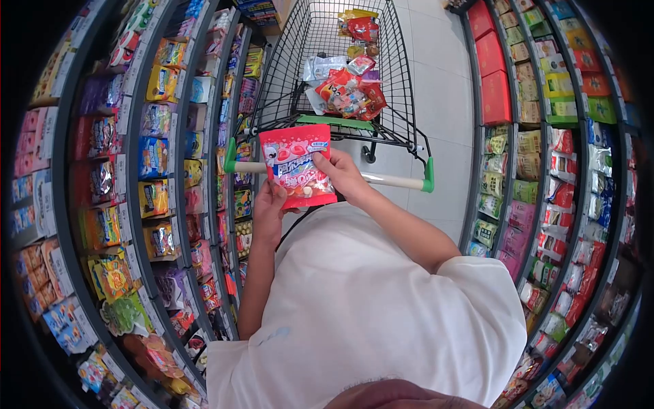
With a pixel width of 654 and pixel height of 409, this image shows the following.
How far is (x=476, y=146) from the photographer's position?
119.2 cm

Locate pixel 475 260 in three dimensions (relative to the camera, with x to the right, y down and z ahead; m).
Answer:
(0.246, 0.082, 0.288)

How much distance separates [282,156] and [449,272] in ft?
1.069

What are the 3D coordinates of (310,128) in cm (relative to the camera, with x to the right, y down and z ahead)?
(-3.3, -13.7, 32.7)

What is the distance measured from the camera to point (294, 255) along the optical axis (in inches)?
13.97

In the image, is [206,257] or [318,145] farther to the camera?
[206,257]

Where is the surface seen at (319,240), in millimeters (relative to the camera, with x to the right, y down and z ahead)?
(-20, 50, 364)

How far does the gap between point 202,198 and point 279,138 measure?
25.16 inches

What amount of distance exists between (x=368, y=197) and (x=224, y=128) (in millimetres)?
860

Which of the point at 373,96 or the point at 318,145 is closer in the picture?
the point at 318,145

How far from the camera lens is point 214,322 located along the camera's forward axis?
2.913 ft

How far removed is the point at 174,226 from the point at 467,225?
1711 mm

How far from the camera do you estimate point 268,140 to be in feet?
1.077

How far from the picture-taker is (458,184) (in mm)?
1298

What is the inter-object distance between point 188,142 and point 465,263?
93.2cm

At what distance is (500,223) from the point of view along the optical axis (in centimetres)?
101.8

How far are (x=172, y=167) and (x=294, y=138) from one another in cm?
49.6

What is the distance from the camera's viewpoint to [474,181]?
4.044 ft

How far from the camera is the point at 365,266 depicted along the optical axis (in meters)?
0.290

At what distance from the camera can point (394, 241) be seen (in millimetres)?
366
